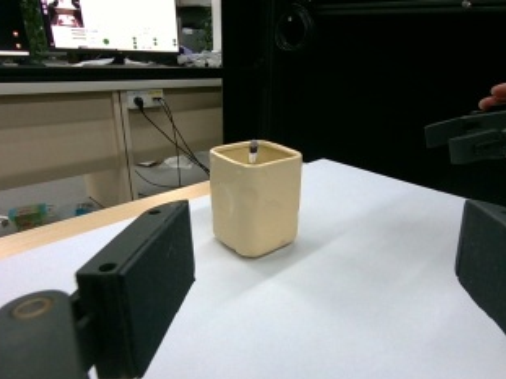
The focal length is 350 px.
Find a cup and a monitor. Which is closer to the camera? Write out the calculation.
Cup: at (256, 197), depth ≈ 35.0 cm
Monitor: at (111, 25), depth ≈ 169.1 cm
Depths: 35.0 < 169.1
Answer: cup
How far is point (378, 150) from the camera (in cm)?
125.3
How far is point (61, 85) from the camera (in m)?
1.289
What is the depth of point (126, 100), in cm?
153.0
